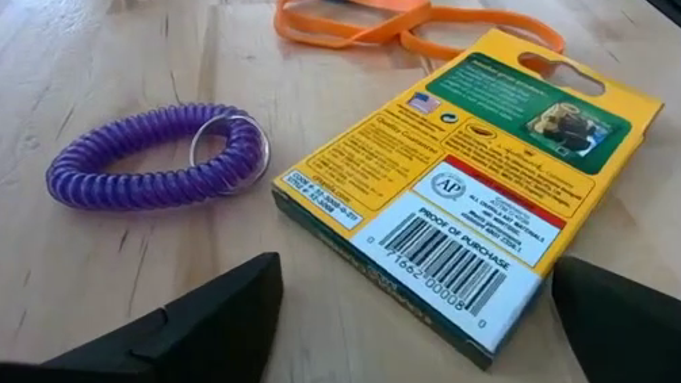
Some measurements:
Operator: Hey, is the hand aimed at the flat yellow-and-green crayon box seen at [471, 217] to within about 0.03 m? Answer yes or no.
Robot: yes
